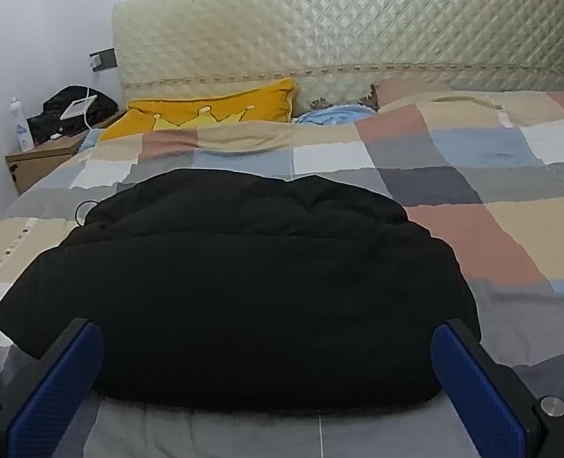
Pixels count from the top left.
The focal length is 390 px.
- The surface at (549, 179) — depth? No need to be exact.
- 740 mm or so.
- The surface at (132, 410) — depth? No need to be exact.
- 390 mm or so.
- The surface at (255, 414) — depth? No need to be exact.
- 379 mm or so.
- The surface at (28, 40) — depth? No need to be exact.
- 1353 mm or so.
- The surface at (57, 84) — depth? No need to be exact.
- 1574 mm or so.
- The surface at (216, 436) — depth? No need to be exact.
- 361 mm or so.
- I'd like the distance from the camera to the surface at (44, 432). No need to be exact.
- Maybe 70 mm.
